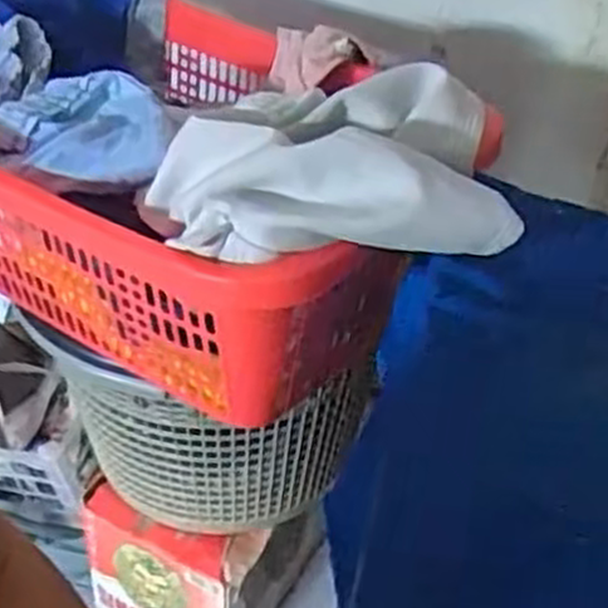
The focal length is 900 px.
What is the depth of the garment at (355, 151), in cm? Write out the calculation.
Endpoints: (143, 202), (496, 190)
Physical size ≈ 28.6 cm
Size in the image = √((496 − 143)² + (202 − 190)²) = 353 px
Distance from the camera = focal length × physical size ÷ size in the image = 900 × 28.6 ÷ 353 = 72.9 cm
